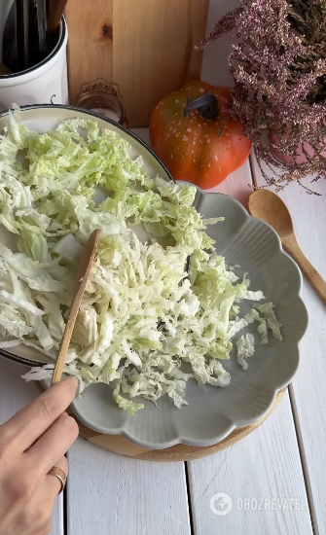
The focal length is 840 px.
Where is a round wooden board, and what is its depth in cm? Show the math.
Pixel: (168, 452)
Edge pixels: (83, 437), (271, 411)
Apparent size = √((271 − 83)² + (437 − 411)²) = 190 px
Actual size ≈ 20.7 cm
Distance = focal length × actual size / apparent size = 840 × 20.7 / 190 = 91.5 cm
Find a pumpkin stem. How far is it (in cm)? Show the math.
Pixel: (203, 106)
Edge pixels: (185, 107), (217, 106)
Apparent size = √((217 − 185)² + (107 − 106)²) = 32 px
Actual size ≈ 3.9 cm
Distance = focal length × actual size / apparent size = 840 × 3.9 / 32 = 102.4 cm
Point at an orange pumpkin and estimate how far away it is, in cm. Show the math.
Pixel: (199, 134)
Edge pixels: (175, 91), (222, 180)
Apparent size = √((222 − 175)² + (180 − 91)²) = 101 px
Actual size ≈ 12.5 cm
Distance = focal length × actual size / apparent size = 840 × 12.5 / 101 = 104.0 cm
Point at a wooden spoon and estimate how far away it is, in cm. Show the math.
Pixel: (77, 302)
Edge pixels: (54, 383), (96, 230)
Apparent size = √((96 − 54)² + (383 − 230)²) = 159 px
Actual size ≈ 16.1 cm
Distance = focal length × actual size / apparent size = 840 × 16.1 / 159 = 85.1 cm
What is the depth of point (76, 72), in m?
1.066
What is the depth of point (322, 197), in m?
1.125
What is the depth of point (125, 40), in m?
1.036
